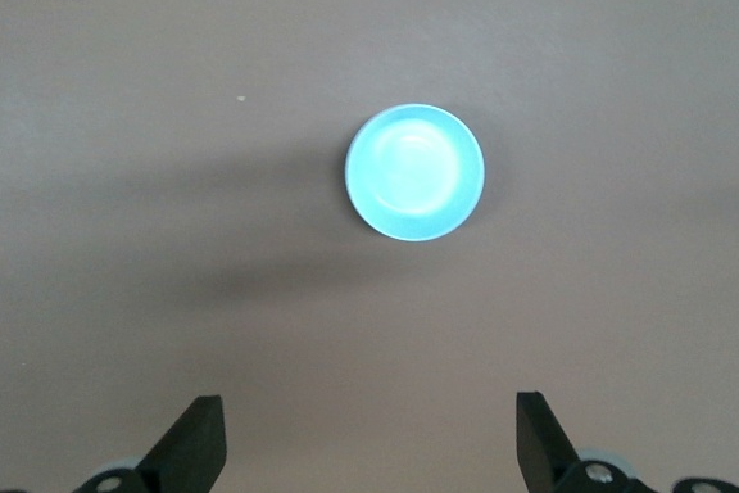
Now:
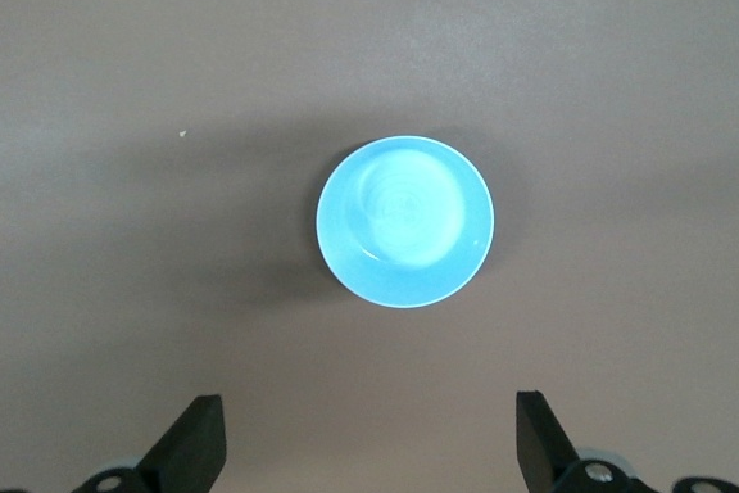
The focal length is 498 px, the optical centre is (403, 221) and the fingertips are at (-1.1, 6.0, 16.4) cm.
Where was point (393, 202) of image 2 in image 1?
[403, 162]
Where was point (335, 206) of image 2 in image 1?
[358, 162]
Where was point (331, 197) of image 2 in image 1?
[356, 154]
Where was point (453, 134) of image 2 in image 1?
[453, 109]
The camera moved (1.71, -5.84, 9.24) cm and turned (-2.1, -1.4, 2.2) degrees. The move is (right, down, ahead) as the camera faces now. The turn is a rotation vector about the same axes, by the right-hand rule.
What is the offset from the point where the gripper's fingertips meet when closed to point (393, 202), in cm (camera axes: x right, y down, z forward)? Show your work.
Same point in image 1: (403, 162)
Lens distortion: small
Corrected for the turn = (403, 162) rotated by (2.1, 1.4, -2.2) degrees = (413, 143)
Disparity in y = 143 - 202 = -59 px
Pixels from centre = 143 - 221 = -78 px
Depth = (focal length * move down - pixels from centre * move ahead) / disparity = (498 * (-5.84) - (-78) * 9.24) / (-59) = (-2908.32 - (-720.72)) / (-59) = -2187.6 / (-59) = 37.1 cm
Right of the camera = (x - centre x) * depth / focal length = (393 - 403) * 37.1 / 498 = -0.7 cm
Down from the camera = (y - centre y) * depth / focal length = (202 - 221) * 37.1 / 498 = -1.4 cm
From the fingertips = (right, down, depth) - fingertips = (-0.7, -1.4, 37.1) - (-1.1, 6.0, 16.4) = (0.4, -7.4, 20.7) cm
Is that point where the fingertips would close? no
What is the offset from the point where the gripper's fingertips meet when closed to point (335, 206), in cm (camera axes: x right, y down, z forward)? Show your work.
Same point in image 1: (358, 162)
Lens distortion: small
Corrected for the turn = (358, 162) rotated by (2.1, 1.4, -2.2) degrees = (367, 145)
Disparity in y = 145 - 206 = -61 px
Pixels from centre = 145 - 221 = -76 px
Depth = (focal length * move down - pixels from centre * move ahead) / disparity = (498 * (-5.84) - (-76) * 9.24) / (-61) = (-2908.32 - (-702.24)) / (-61) = -2206.08 / (-61) = 36.2 cm
Right of the camera = (x - centre x) * depth / focal length = (335 - 403) * 36.2 / 498 = -4.9 cm
Down from the camera = (y - centre y) * depth / focal length = (206 - 221) * 36.2 / 498 = -1.1 cm
From the fingertips = (right, down, depth) - fingertips = (-4.9, -1.1, 36.2) - (-1.1, 6.0, 16.4) = (-3.8, -7.1, 19.8) cm
Is that point where the fingertips would close? no
